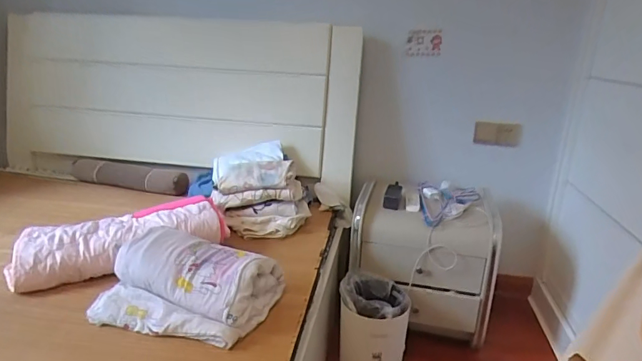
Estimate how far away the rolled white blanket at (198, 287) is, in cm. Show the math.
Edges: (114, 263), (282, 294)
Physical size: about 38.7 cm
Size in pixels = sqrt((282 - 114)^2 + (294 - 263)^2) = 171 px
Focal length: about 440 px
Depth = focal length * physical size / size in pixels = 440 * 38.7 / 171 = 99.6 cm
